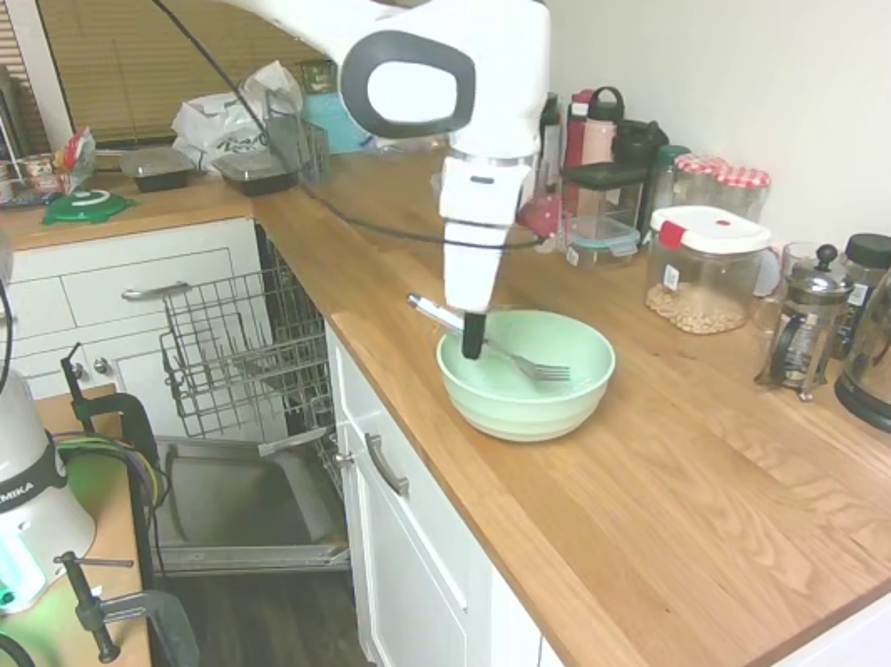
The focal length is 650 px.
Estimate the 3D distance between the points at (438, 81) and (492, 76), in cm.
4.7
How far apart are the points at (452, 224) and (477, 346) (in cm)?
18.3
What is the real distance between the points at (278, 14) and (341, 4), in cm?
5.9
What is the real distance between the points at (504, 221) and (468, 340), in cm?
18.7
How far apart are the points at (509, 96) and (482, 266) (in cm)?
14.3
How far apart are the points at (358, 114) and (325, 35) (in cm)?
12.7
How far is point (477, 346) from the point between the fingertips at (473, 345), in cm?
1.1
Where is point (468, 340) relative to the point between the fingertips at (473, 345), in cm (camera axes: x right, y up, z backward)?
-0.6, 0.6, 1.4
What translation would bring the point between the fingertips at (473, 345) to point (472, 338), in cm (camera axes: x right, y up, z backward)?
-0.2, 0.8, 1.7
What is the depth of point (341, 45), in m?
0.621
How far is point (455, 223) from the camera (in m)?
0.565
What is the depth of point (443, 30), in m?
0.523
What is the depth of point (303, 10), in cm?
59.6
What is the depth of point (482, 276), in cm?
56.6
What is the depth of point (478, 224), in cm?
56.3
